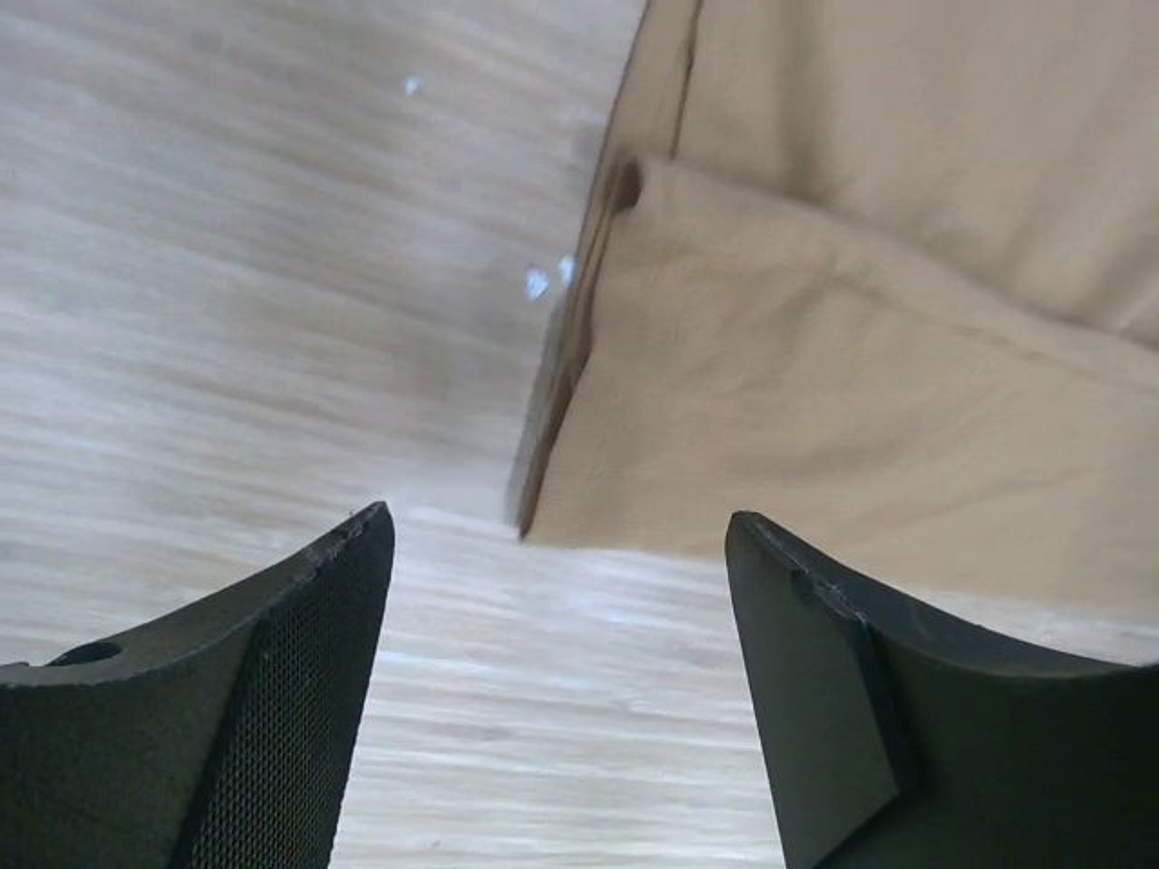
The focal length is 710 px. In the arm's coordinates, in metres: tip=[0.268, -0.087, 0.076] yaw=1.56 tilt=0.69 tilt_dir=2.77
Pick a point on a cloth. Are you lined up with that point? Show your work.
Cloth: pixel (862, 312)
Where the gripper would land if lowered straight down: (504, 446)
Error right in the picture: about 0.120 m
Error up in the picture: about 0.037 m
Picture right, in the arm's axes = (cos(yaw), sin(yaw)) = (cos(1.56), sin(1.56)) = (0.011, 1.000)
Picture up, in the arm's axes = (-sin(yaw), cos(yaw)) = (-1.000, 0.011)
Move = error right * picture right + error up * picture up = 0.120 * (0.011, 1.000) + 0.037 * (-1.000, 0.011) = (-0.036, 0.120) m
New position = tip + move = (0.268, -0.087) + (-0.036, 0.120) = (0.232, 0.033) m
Distance to move = sqrt((-0.036)^2 + 0.120^2) = 0.125 m
Lined up (within 0.02 m)? 0.125 >= 0.02, so no
